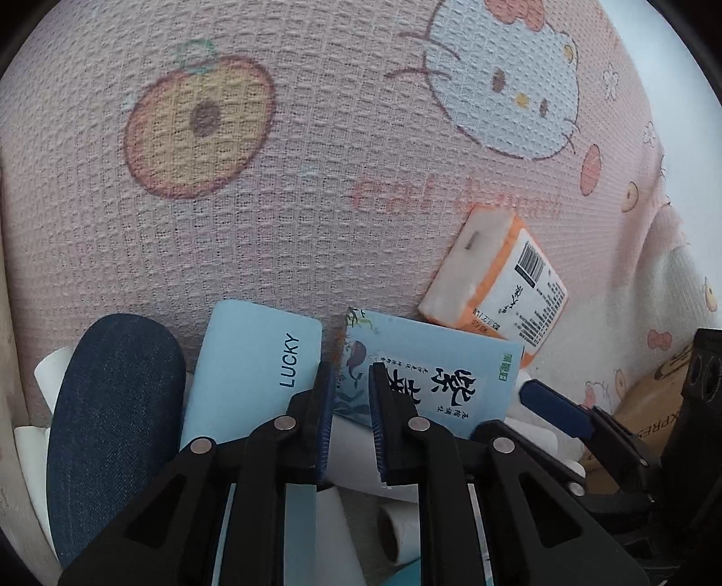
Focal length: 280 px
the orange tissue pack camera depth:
15.2 centimetres
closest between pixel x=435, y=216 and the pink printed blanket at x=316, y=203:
The pink printed blanket at x=316, y=203
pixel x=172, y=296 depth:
12.0 centimetres
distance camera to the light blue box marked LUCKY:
10.9 centimetres
